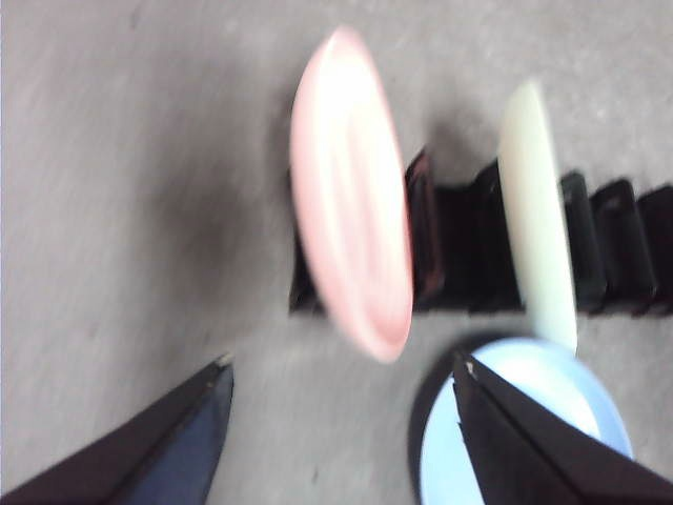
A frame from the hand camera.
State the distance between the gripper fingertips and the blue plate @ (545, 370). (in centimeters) 34.4
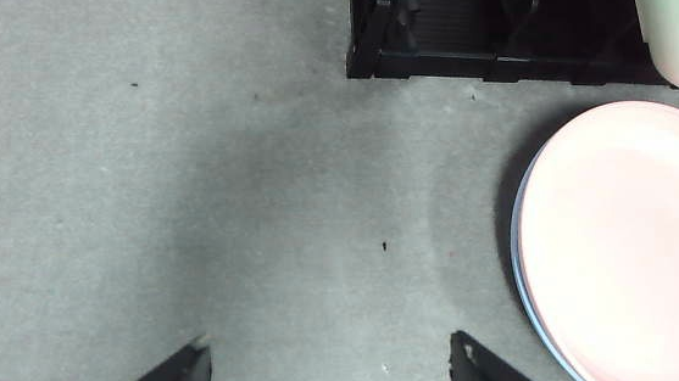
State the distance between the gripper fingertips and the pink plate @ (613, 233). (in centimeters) 30.0
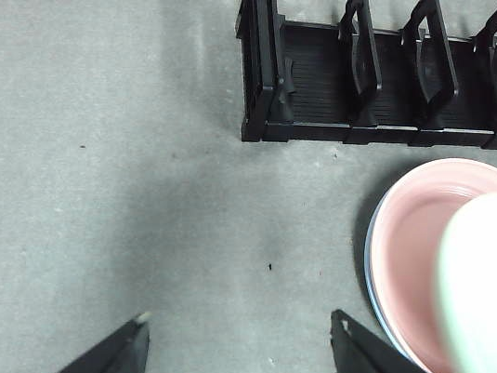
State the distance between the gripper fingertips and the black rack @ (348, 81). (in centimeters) 32.4
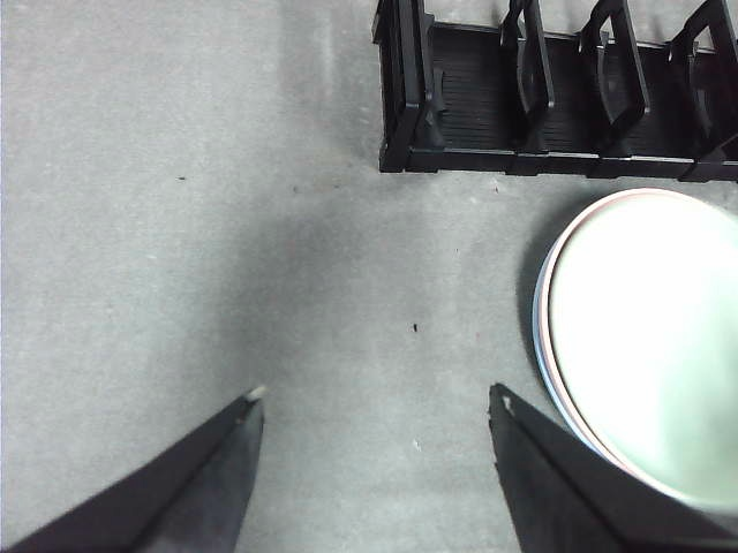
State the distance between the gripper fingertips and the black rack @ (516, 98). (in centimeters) 31.9
